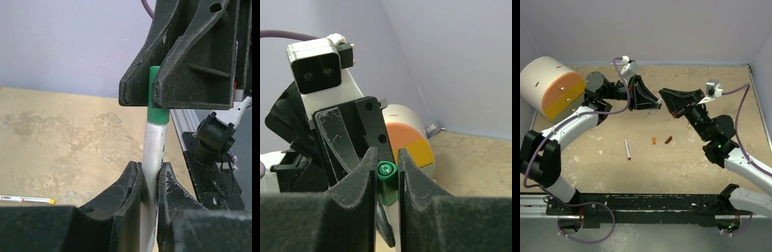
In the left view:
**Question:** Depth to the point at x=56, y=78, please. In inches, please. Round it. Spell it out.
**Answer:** twenty-nine inches

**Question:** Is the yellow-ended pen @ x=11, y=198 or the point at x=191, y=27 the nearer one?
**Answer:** the point at x=191, y=27

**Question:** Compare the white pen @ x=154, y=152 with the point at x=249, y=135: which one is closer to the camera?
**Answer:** the white pen @ x=154, y=152

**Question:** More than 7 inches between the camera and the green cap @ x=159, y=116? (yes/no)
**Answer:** no

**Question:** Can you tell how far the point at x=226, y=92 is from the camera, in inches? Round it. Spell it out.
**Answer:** six inches

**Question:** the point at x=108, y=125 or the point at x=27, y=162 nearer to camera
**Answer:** the point at x=27, y=162

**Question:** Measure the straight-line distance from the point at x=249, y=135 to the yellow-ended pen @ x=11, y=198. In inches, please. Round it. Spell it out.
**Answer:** twenty-seven inches

